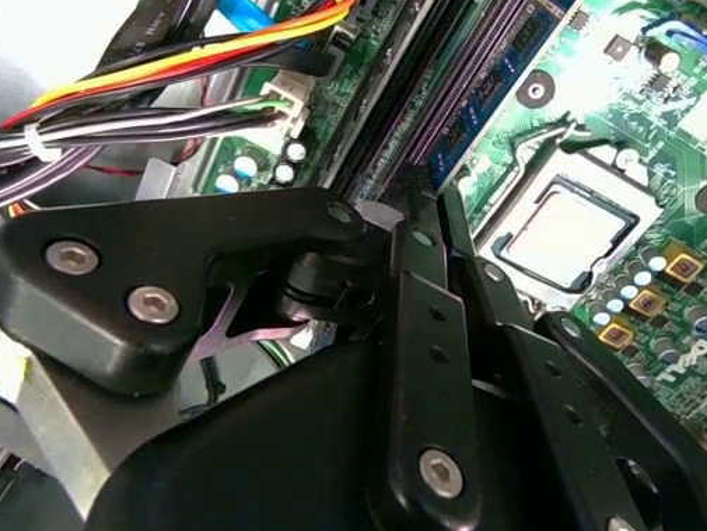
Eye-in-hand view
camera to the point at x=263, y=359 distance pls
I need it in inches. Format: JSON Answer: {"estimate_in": 10.0}
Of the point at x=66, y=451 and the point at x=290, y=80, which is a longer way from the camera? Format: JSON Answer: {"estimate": "point at x=290, y=80"}
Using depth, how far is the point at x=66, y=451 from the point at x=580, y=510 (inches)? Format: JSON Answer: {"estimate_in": 2.5}
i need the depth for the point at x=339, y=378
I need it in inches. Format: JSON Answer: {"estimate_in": 3.3}
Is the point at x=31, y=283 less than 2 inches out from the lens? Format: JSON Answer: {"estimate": false}
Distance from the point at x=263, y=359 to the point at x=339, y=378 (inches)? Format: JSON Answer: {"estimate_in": 7.0}
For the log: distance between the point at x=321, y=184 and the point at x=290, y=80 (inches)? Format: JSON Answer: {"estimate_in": 1.3}
